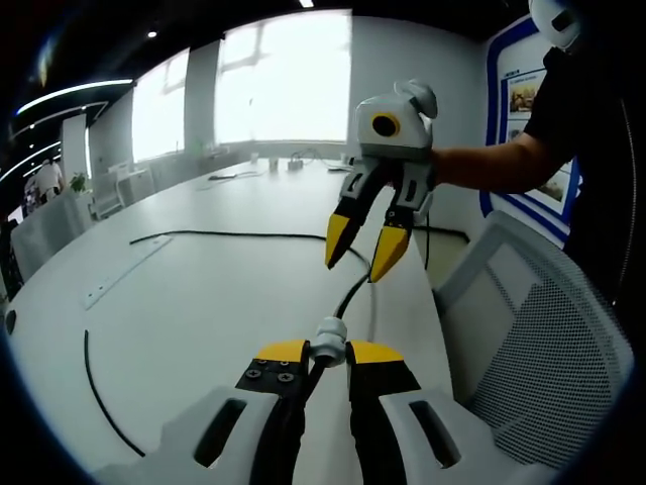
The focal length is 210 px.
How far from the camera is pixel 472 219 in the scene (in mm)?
2111

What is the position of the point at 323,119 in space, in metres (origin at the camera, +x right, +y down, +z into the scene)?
(-0.036, -1.406, 2.120)

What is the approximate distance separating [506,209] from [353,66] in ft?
6.91

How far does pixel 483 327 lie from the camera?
0.20 m

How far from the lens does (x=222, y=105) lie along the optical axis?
7.208 ft

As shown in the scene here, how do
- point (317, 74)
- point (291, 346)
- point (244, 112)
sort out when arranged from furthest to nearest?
point (244, 112), point (317, 74), point (291, 346)

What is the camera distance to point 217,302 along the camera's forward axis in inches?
10.77

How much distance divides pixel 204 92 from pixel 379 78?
2335mm

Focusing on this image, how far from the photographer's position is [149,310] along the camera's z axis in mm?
233

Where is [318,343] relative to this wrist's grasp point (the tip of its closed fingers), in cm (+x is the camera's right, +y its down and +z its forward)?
(-0.8, -0.2, -0.1)

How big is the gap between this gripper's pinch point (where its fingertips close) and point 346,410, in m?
0.11

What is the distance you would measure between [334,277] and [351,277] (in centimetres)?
2.8

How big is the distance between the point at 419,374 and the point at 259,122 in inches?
110.56

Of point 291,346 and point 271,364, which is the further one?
point 291,346

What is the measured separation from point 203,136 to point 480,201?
3.63 m

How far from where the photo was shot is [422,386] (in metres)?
0.17

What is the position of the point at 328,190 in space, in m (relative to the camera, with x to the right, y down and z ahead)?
(0.007, -0.214, 0.828)

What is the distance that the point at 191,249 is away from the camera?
1.306 ft

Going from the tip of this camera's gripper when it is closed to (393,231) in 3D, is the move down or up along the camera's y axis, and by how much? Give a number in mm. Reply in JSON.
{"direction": "up", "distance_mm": 69}

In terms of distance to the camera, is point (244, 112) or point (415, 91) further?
point (244, 112)

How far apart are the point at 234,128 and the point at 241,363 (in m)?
2.93

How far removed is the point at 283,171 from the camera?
4.020ft

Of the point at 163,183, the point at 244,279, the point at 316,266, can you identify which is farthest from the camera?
the point at 163,183

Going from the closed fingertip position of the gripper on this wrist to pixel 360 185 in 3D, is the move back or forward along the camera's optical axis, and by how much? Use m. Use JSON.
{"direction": "forward", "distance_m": 0.089}

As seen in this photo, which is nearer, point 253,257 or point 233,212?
point 253,257

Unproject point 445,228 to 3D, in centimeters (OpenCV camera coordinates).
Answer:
(149.7, -19.9, 239.5)

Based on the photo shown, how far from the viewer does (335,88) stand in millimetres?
1906
